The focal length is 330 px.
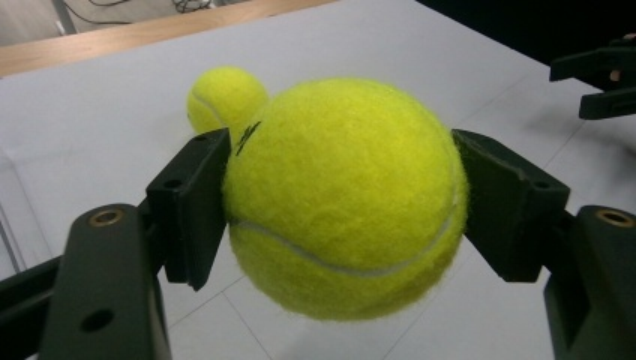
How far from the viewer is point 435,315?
0.212 meters

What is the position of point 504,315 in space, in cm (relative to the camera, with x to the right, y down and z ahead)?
(12.7, 9.2, 22.0)

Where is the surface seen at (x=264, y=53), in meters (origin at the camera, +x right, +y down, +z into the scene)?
(-0.065, -0.154, 0.394)

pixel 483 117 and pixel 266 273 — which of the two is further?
pixel 483 117

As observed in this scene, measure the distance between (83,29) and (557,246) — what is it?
2.100 m

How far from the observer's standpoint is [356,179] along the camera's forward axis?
0.075m

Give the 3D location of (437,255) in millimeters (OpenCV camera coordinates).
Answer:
(30, 19, 82)

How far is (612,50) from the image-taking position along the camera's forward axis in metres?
0.325

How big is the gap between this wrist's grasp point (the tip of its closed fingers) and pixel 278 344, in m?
0.129

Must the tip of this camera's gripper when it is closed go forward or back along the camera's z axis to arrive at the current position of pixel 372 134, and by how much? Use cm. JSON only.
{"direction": "back", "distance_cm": 3.0}

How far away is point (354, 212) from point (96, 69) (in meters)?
0.367

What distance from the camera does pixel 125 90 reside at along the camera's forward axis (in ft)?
1.027

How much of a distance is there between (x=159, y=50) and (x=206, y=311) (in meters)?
0.309

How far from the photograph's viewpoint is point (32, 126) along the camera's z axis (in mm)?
267

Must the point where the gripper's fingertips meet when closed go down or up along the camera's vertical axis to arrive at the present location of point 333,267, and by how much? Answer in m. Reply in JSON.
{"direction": "down", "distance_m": 0.025}

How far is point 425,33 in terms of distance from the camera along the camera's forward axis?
50.1 centimetres

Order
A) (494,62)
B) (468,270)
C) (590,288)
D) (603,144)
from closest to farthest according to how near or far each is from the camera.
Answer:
(590,288) < (468,270) < (603,144) < (494,62)

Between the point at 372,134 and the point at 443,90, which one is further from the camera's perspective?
the point at 443,90

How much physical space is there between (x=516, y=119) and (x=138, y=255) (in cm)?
42.9

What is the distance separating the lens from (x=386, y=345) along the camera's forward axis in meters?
0.195

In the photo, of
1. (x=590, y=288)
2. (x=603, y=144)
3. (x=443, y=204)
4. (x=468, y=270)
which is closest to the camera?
(x=590, y=288)

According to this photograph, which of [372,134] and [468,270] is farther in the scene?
[468,270]

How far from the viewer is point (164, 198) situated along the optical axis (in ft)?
0.245

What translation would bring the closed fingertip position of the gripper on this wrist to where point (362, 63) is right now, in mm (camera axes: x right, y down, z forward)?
(52, -143, 305)

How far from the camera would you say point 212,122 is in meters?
0.239

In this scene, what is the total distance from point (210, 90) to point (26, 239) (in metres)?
0.149

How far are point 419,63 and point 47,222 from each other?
0.427 m
